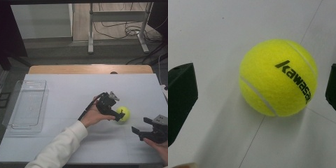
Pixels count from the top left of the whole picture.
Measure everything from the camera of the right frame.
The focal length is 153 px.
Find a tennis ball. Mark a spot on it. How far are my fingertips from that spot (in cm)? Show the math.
Where the fingertips would meet: at (258, 77), depth ≈ 10.8 cm
Tennis ball: at (278, 77), depth ≈ 10.4 cm
Forward = object depth - fingertip depth = 10.4 - 10.8 = -0.4 cm
Right of the fingertips ≈ 1.4 cm
Down from the fingertips ≈ 0.0 cm
Distance = sqrt(forward^2 + right^2 + down^2) = sqrt((-0.4)^2 + 1.4^2 + 0.0^2) = 1.5 cm
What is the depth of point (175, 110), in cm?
7.7
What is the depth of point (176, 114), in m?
0.078
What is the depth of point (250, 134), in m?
0.145
